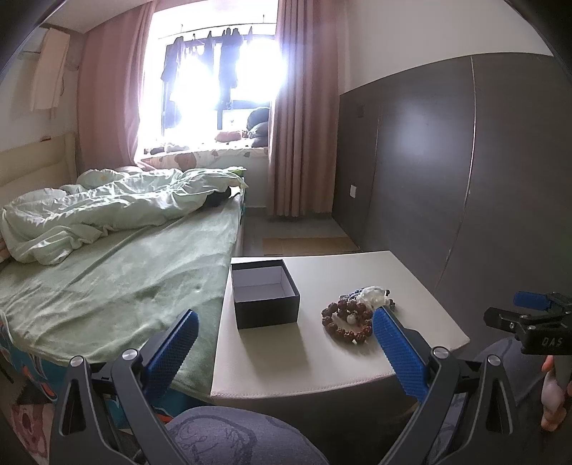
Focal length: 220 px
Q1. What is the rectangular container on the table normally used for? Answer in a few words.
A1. Holding or storing small items.

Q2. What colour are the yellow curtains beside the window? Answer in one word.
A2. Pink.

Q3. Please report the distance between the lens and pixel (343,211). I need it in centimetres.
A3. 180.2 centimetres

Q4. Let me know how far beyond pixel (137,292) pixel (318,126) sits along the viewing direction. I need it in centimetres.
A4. 125.6 centimetres

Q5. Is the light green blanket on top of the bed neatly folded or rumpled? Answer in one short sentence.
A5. The blanket is rumpled.

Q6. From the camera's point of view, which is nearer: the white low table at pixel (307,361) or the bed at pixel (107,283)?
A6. The white low table

